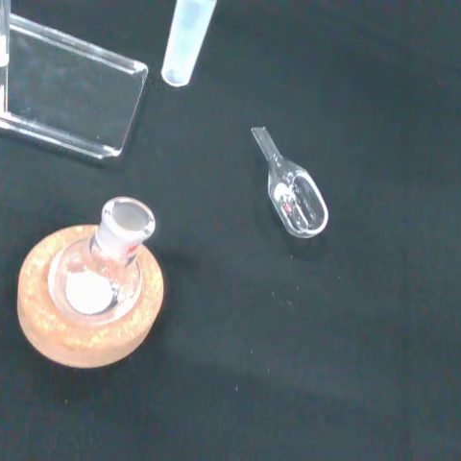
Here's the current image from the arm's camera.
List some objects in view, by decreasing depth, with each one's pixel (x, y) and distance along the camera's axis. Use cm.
1. clear glass scoop: [297, 199]; 45.9 cm
2. clear glass vial: [97, 279]; 32.4 cm

